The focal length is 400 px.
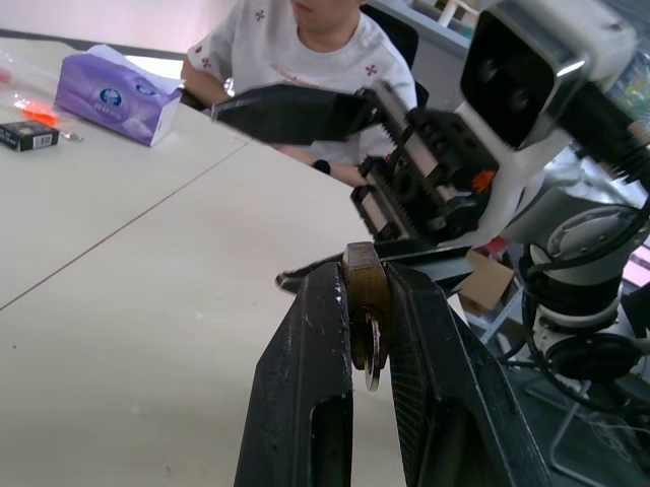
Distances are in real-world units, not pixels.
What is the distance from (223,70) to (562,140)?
88.5 centimetres

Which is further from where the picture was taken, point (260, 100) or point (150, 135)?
point (150, 135)

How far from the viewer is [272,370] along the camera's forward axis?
0.07 metres

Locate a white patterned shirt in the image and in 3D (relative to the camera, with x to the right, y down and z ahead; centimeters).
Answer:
(272, 59), at (-11.3, -40.1, 84.5)

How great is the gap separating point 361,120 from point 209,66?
0.83 metres

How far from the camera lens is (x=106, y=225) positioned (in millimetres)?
335

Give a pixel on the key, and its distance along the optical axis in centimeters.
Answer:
(373, 351), 8.8 centimeters

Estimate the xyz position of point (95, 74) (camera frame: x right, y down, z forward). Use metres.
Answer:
(-0.269, -0.203, 0.461)

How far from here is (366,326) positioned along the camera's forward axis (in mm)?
90

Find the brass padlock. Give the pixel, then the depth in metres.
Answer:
[364, 288], 0.091 metres

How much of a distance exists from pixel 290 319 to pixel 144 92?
0.50 meters

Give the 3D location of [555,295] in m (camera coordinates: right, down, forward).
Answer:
(0.158, 0.034, 0.273)

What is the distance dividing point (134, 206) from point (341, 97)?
0.921 ft

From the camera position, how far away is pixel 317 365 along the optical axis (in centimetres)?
6.1

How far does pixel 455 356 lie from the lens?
0.06 metres

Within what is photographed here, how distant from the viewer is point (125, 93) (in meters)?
0.47

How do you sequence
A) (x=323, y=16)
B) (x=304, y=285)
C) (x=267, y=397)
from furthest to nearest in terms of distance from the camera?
(x=323, y=16), (x=304, y=285), (x=267, y=397)

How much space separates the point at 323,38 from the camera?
820 millimetres

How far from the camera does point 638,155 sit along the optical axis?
114 mm

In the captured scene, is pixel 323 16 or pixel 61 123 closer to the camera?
pixel 61 123
